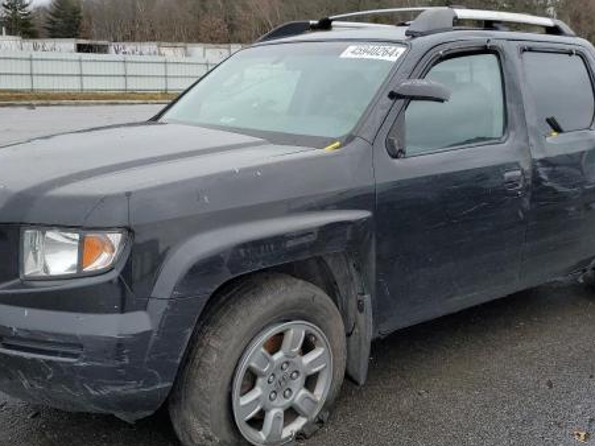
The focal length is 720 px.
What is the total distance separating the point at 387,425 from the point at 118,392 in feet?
4.55

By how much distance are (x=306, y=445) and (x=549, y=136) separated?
7.49 feet

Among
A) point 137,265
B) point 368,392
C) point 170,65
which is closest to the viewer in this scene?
point 137,265

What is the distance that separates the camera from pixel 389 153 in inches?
133

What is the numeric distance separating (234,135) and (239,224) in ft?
2.94

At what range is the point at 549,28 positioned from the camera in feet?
15.9

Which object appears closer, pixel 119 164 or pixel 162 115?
pixel 119 164

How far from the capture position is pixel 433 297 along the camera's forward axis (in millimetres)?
3700

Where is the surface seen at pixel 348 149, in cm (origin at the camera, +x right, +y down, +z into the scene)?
(23, -33, 325)

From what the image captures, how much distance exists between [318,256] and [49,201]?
3.76 ft

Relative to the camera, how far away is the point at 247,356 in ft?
9.68

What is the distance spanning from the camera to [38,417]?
3450 mm

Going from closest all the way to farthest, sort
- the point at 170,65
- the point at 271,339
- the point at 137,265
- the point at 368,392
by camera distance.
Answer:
the point at 137,265 < the point at 271,339 < the point at 368,392 < the point at 170,65

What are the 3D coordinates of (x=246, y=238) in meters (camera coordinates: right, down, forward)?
(-0.20, 0.06, 2.82)

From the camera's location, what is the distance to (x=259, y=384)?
3.04 meters

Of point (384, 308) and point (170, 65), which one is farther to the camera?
point (170, 65)

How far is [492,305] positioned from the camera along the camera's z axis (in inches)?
205

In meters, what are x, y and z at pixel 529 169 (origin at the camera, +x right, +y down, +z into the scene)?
(1.29, -0.30, 4.00)

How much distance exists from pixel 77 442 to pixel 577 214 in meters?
3.10

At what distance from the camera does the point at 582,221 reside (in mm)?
4436

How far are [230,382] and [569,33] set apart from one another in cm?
344

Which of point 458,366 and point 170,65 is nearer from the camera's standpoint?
point 458,366

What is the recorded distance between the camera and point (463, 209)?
3.66 m
